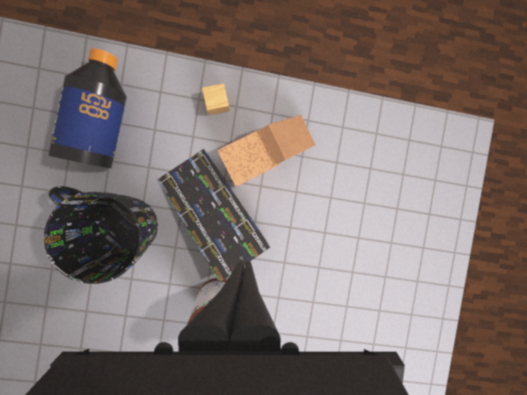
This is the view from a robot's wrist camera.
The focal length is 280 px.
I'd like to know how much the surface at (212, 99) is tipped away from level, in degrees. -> 0
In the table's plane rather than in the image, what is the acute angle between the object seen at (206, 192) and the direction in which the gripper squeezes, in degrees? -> 56
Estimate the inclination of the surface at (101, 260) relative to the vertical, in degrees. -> 6
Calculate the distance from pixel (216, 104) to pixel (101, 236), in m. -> 0.236
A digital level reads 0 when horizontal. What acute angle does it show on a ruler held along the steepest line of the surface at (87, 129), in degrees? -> 26
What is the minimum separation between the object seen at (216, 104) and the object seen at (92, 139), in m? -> 0.094
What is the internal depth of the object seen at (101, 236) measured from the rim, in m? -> 0.092
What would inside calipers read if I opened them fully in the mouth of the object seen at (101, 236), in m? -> 0.092
